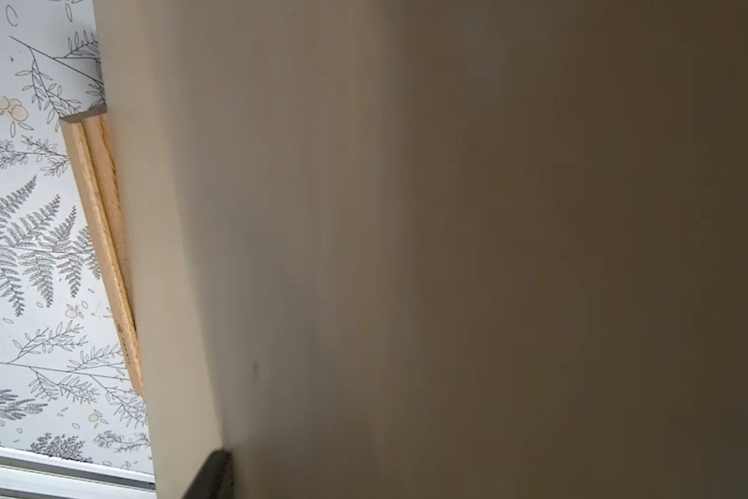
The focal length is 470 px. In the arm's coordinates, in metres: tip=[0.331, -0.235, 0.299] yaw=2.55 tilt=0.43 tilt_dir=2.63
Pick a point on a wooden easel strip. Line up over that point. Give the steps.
Wooden easel strip: at (85, 135)
Going straight down, the gripper lands at: (152, 115)
Gap right in the image: about -0.042 m
Gap up in the image: about 0.007 m (measured in the arm's xy plane; from this camera angle, the point appears below the landing spot)
Image right, in the arm's axes = (cos(yaw), sin(yaw)) = (cos(2.55), sin(2.55)) = (-0.830, 0.558)
Image up, in the arm's axes = (-sin(yaw), cos(yaw)) = (-0.558, -0.830)
Move = gap right * image right + gap up * image up = -0.042 * (-0.830, 0.558) + 0.007 * (-0.558, -0.830) = (0.031, -0.029) m
Target = tip + move = (0.331, -0.235) + (0.031, -0.029) = (0.362, -0.264) m
Length of the move = sqrt(0.031^2 + (-0.029)^2) = 0.042 m
Lined up to begin with (within 0.02 m)? 0.042 >= 0.02, so no
